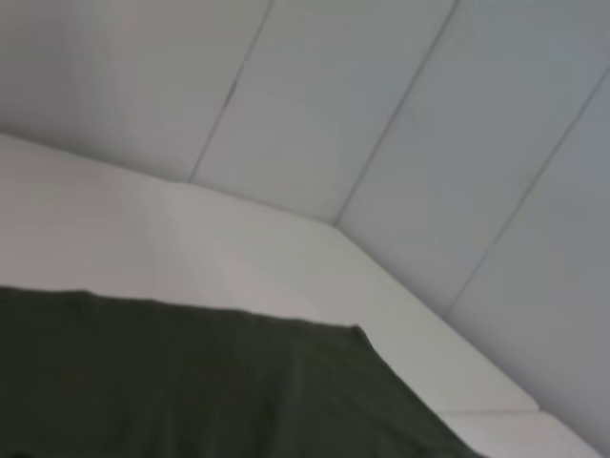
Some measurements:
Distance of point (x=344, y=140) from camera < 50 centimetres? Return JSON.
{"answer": false}
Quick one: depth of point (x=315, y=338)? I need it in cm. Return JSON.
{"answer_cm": 70.4}
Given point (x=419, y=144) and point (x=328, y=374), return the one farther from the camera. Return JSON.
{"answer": "point (x=419, y=144)"}
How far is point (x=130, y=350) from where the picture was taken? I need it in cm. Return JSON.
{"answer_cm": 50.2}
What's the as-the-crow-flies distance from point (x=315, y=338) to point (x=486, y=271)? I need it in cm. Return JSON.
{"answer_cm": 48.5}
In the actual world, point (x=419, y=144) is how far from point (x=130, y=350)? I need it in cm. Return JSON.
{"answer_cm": 84.9}
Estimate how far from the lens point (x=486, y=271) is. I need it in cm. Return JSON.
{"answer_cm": 106.3}
